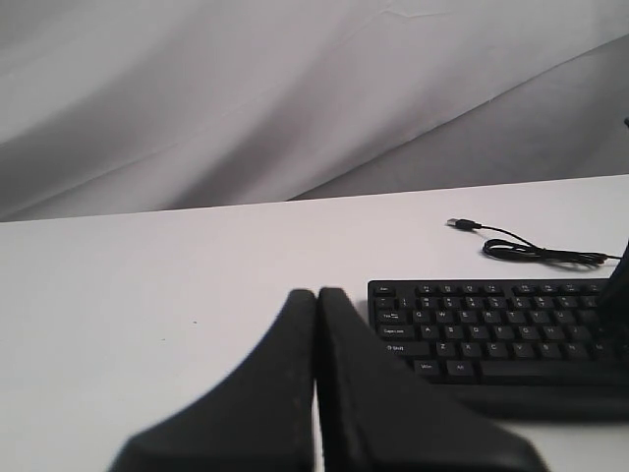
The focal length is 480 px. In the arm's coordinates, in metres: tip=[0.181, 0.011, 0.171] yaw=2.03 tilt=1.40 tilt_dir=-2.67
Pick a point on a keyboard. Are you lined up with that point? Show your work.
Keyboard: pixel (490, 329)
Spot straight below the gripper: below the image
Gap right in the image ≈ 0.124 m
Gap up in the image ≈ 0.191 m
Image right, in the arm's axes = (cos(yaw), sin(yaw)) = (cos(2.03), sin(2.03)) = (-0.443, 0.896)
Image up, in the arm's axes = (-sin(yaw), cos(yaw)) = (-0.896, -0.443)
Move = gap right × image right + gap up × image up = 0.124 × (-0.443, 0.896) + 0.191 × (-0.896, -0.443) = (-0.226, 0.026) m
New position = tip + move = (0.181, 0.011) + (-0.226, 0.026) = (-0.045, 0.037) m
Distance to move = √((-0.226)² + 0.026²) = 0.227 m
Lined up (within 0.02 m)? 0.227 ≥ 0.02, so no
